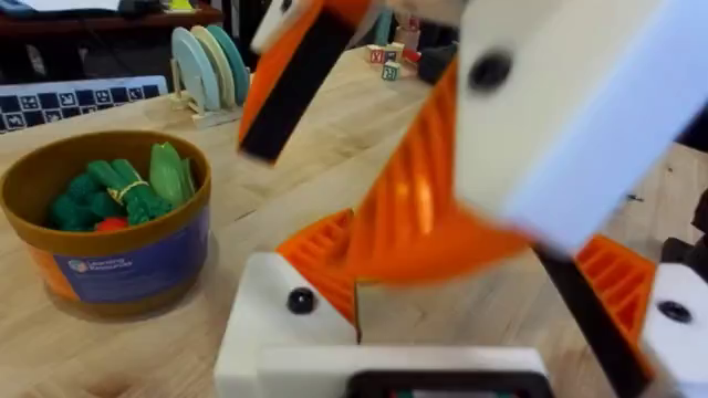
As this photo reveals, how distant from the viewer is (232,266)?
0.374m

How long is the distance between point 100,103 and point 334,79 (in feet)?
3.370

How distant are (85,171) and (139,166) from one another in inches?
1.64

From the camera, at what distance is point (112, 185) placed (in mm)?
313

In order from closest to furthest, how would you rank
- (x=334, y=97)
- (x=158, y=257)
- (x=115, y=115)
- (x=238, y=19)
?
(x=158, y=257), (x=115, y=115), (x=334, y=97), (x=238, y=19)

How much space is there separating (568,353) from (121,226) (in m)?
0.379

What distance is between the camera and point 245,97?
0.590 meters

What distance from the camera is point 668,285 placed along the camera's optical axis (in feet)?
0.303

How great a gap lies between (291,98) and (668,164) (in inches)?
29.98

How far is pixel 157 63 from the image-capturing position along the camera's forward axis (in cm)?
145.9

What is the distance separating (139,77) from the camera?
4.692ft

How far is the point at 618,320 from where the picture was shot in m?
0.090

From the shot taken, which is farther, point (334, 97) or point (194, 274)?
point (334, 97)

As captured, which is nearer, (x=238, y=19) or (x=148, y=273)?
(x=148, y=273)

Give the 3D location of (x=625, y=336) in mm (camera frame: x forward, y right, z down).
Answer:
(85, 58, 28)

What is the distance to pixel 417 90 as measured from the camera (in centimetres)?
81.4

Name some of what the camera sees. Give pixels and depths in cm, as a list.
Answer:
- bucket [105, 265]: 26.6 cm

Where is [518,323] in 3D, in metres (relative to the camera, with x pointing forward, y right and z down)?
(0.367, 0.153, 0.110)
